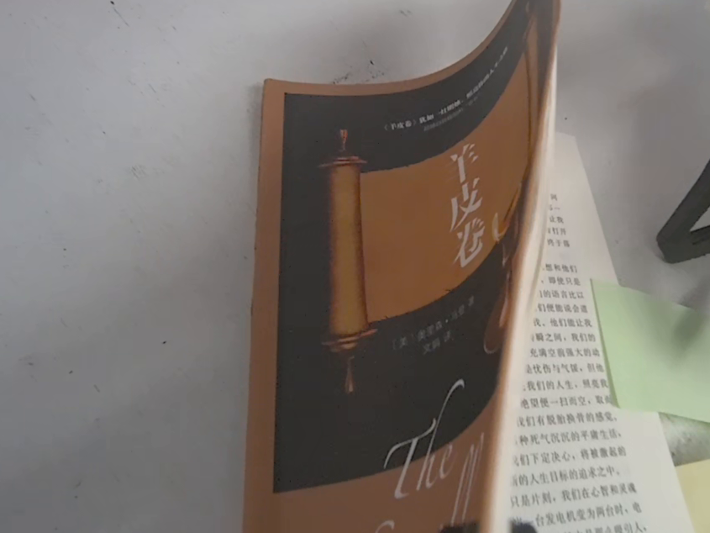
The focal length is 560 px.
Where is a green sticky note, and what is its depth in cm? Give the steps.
Location: (662, 356)
Opposite edges: (653, 412), (675, 303)
Size in pixels = √((675 − 653)² + (412 − 303)²) = 111 px
Real size ≈ 5.0 cm
Distance = focal length × real size / size in pixels = 560 × 5.0 / 111 = 25.2 cm
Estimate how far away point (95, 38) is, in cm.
22.3
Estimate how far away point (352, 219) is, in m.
0.211
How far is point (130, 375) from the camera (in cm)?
16.7
